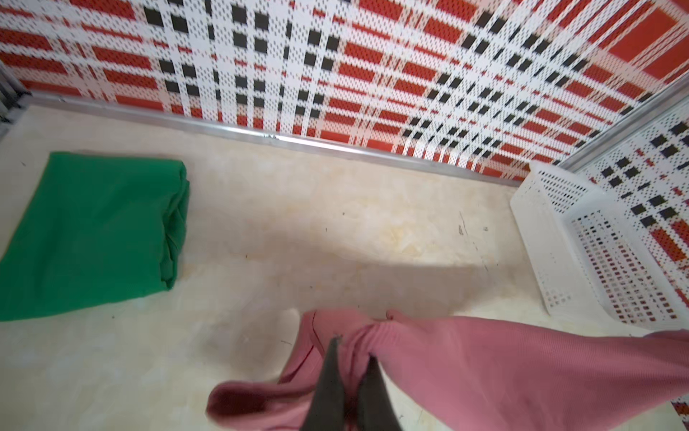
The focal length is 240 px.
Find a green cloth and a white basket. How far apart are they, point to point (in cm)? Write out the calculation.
Green cloth: at (94, 249), depth ≈ 25.8 cm
White basket: at (596, 268), depth ≈ 58.8 cm
Gap in the image plane ≈ 88.1 cm
Depth gap = 58.8 − 25.8 = 33.0 cm
Distance = √(gap in the image plane² + depth gap²) = √(88.1² + 33.0²) = 94.1 cm
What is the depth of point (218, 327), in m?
0.293
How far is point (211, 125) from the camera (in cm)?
45.5
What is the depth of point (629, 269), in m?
0.539
